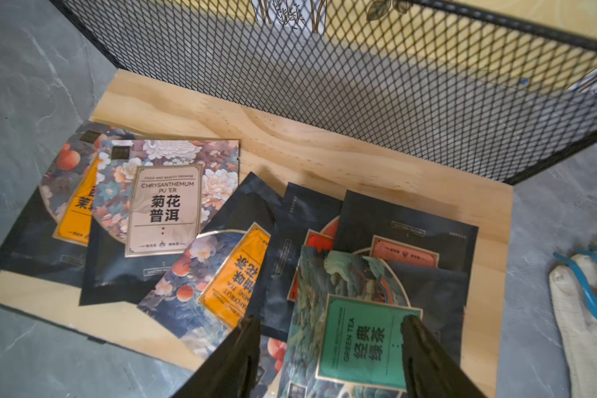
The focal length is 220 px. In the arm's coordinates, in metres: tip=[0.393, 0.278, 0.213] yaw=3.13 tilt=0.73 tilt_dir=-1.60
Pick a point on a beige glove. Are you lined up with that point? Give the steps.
Beige glove: pixel (591, 338)
Where the gripper would land if lowered vertically: (326, 312)
Error right in the image: about 0.336 m
Error up in the image: about -0.055 m
Image right, in the arm's axes = (cos(yaw), sin(yaw)) = (cos(3.13), sin(3.13)) = (-1.000, 0.012)
Image up, in the arm's axes = (-sin(yaw), cos(yaw)) = (-0.012, -1.000)
Move = error right * image right + error up * image up = 0.336 * (-1.000, 0.012) + (-0.055) * (-0.012, -1.000) = (-0.335, 0.059) m
Goal = tip + move = (0.393, 0.278) + (-0.335, 0.059) = (0.058, 0.337) m
Length of the move = sqrt((-0.335)^2 + 0.059^2) = 0.340 m
Lined up (within 0.02 m)? 0.340 >= 0.02, so no
